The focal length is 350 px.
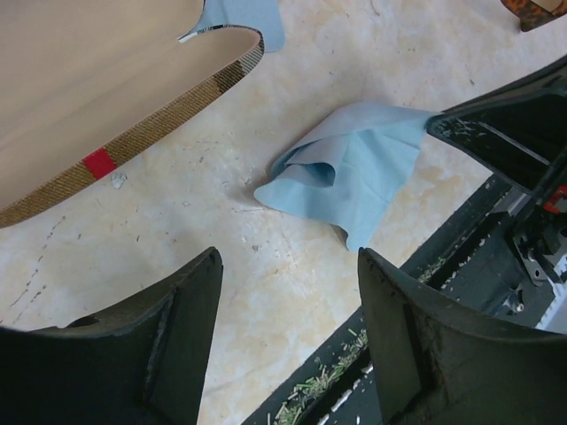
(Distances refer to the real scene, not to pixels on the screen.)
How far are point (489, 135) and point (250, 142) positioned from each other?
0.496 ft

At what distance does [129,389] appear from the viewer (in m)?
0.066

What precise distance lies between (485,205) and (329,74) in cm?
22.2

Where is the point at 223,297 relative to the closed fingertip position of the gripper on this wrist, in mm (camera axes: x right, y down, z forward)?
(-41, 33, 65)

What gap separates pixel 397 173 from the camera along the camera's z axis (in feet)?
0.871

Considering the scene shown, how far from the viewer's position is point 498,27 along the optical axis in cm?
34.4

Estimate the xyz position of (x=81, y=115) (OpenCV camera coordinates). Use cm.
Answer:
(-11.0, -5.2, 18.3)

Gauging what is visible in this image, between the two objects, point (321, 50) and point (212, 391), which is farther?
point (321, 50)

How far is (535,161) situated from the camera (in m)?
0.201

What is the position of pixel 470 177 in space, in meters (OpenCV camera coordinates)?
(0.169, -0.033, 0.319)

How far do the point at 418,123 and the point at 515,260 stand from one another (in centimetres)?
19.7

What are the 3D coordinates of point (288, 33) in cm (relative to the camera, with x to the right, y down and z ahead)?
(0.0, -12.5, 23.9)

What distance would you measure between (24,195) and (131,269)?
7.5 centimetres

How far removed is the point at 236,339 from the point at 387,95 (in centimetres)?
21.6

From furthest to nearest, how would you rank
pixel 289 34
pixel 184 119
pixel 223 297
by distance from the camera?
pixel 289 34 → pixel 223 297 → pixel 184 119

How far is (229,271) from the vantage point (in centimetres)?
21.6

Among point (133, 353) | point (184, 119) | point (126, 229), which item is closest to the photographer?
point (133, 353)

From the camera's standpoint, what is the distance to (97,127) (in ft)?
0.609

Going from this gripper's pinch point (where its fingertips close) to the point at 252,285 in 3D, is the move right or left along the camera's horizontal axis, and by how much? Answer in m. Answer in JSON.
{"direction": "left", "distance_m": 0.024}

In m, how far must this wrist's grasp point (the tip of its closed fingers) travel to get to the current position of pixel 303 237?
0.091

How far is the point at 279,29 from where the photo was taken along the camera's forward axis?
0.236 m

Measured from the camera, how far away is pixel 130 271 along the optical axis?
0.191 m

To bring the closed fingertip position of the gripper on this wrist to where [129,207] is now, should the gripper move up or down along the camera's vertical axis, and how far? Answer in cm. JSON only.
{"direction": "up", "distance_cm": 2.2}

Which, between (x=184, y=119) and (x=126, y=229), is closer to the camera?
(x=184, y=119)

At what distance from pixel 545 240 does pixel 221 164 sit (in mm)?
335

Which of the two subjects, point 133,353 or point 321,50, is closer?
point 133,353

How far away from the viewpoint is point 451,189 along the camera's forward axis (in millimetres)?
306
